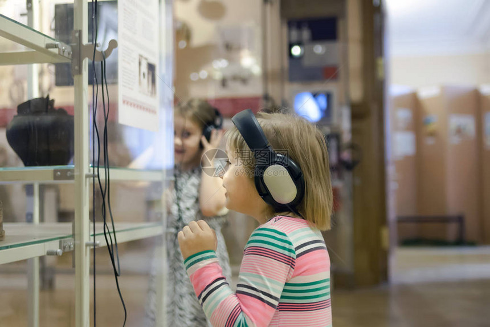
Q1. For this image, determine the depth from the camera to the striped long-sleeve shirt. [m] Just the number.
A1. 1.16

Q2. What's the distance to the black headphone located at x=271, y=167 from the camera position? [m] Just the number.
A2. 1.20

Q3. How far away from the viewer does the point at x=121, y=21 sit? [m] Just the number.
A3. 1.52

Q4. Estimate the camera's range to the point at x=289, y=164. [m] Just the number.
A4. 1.21

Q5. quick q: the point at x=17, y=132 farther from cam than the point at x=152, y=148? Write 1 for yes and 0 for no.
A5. 0

